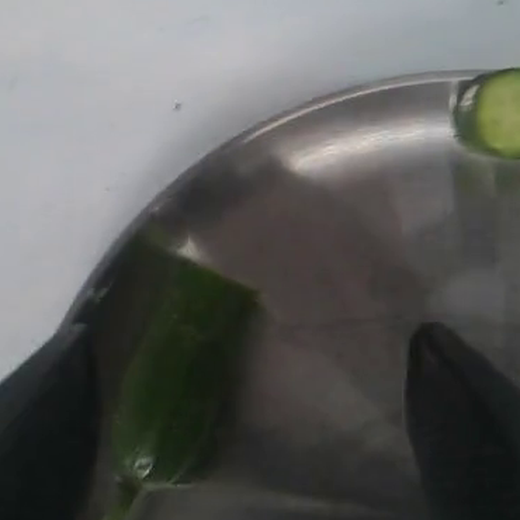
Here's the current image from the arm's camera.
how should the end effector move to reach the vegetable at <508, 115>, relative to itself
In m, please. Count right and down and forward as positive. [+0.075, -0.028, +0.100]
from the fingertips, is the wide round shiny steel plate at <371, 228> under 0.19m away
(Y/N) Y.
